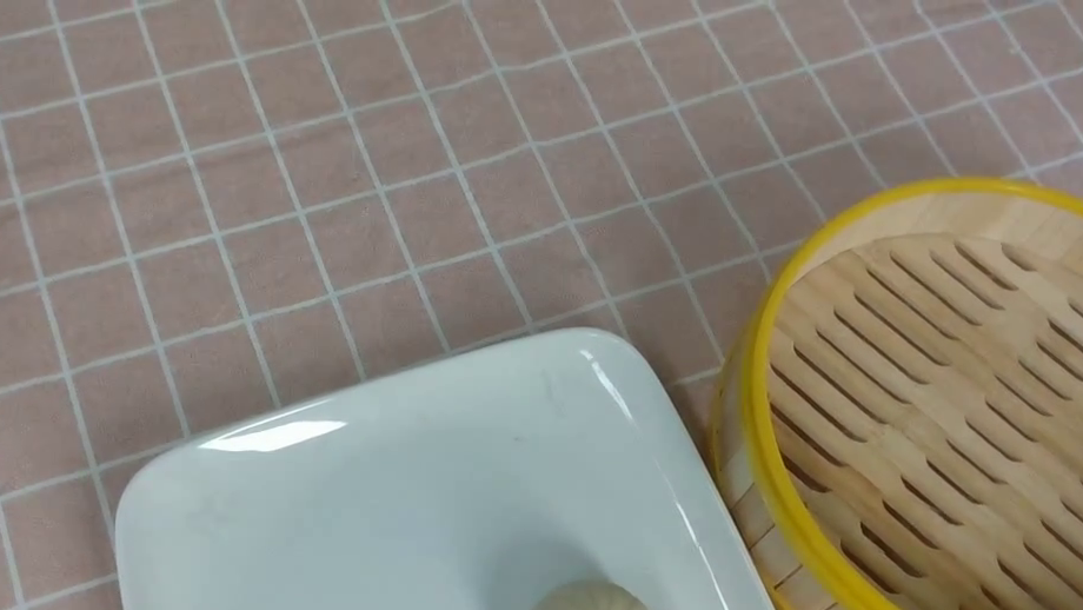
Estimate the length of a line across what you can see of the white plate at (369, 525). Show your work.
Physical size ≈ 25.4 cm
Edges: (122, 590), (762, 587)
Size in the image = √((762 - 122)² + (590 - 587)²) = 640 px
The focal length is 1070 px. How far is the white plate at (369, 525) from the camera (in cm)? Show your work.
Depth = focal length × physical size / size in the image = 1070 × 25.4 / 640 = 42.5 cm
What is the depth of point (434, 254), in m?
0.51
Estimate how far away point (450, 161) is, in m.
0.53
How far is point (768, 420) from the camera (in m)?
0.42
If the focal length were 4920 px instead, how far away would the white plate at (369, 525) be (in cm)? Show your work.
Depth = focal length × physical size / size in the image = 4920 × 25.4 / 640 = 195.3 cm
